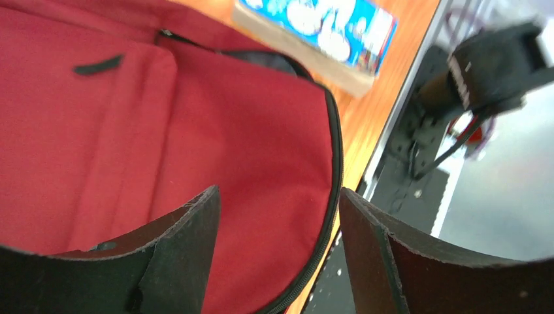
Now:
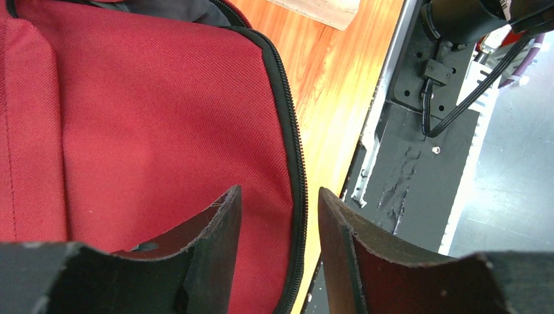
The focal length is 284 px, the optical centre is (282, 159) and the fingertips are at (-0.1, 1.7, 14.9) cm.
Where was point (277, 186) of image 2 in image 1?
[323, 175]
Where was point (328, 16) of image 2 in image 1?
[350, 87]
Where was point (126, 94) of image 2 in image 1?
[216, 106]
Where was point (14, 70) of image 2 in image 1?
[152, 77]
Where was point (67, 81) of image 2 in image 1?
[178, 91]
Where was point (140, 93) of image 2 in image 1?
[229, 107]
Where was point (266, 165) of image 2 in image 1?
[316, 160]
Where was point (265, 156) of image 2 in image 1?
[316, 155]
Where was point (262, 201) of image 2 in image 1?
[310, 185]
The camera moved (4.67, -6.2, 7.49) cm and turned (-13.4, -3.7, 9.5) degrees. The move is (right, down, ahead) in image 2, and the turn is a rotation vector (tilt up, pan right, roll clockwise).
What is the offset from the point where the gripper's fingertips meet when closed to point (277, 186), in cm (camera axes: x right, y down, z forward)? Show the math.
Match in image 1: (323, 175)
Lens distortion: small
Corrected for the turn = (323, 175) rotated by (13.4, 3.7, -9.5) degrees = (339, 99)
Parallax in y = 99 − 186 = -87 px
Pixels from centre = 99 − 159 = -60 px
Depth = (focal length × move down − pixels from centre × move ahead) ÷ parallax = (284 × (-6.2) − (-60) × 7.49) ÷ (-87) = (-1760.8 − (-449.4)) ÷ (-87) = -1311.4 ÷ (-87) = 15.1 cm
Right of the camera = (x − centre x) × depth ÷ focal length = (277 − 282) × 15.1 ÷ 284 = -0.3 cm
Down from the camera = (y − centre y) × depth ÷ focal length = (186 − 159) × 15.1 ÷ 284 = 1.4 cm
From the fingertips = (right, down, depth) − fingertips = (-0.3, 1.4, 15.1) − (-0.1, 1.7, 14.9) = (-0.2, -0.3, 0.2) cm
Between the fingers? yes
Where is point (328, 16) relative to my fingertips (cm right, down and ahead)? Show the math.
Match in image 1: (350, 87)
Lens distortion: small
Corrected for the turn = (350, 87) rotated by (13.4, 3.7, -9.5) degrees = (357, -5)
Parallax in x = 357 − 328 = 29 px
Pixels from centre = 357 − 282 = 75 px
Depth = (focal length × move right − pixels from centre × move ahead) ÷ parallax = (284 × 4.67 − 75 × 7.49) ÷ 29 = (1326.28 − 561.75) ÷ 29 = 764.53 ÷ 29 = 26.4 cm
Right of the camera ≈ 4.3 cm
Down from the camera ≈ -13.4 cm
From the fingertips = (right, down, depth) − fingertips = (4.3, -13.4, 26.4) − (-0.1, 1.7, 14.9) = (4.4, -15.1, 11.5) cm
Between the fingers? no
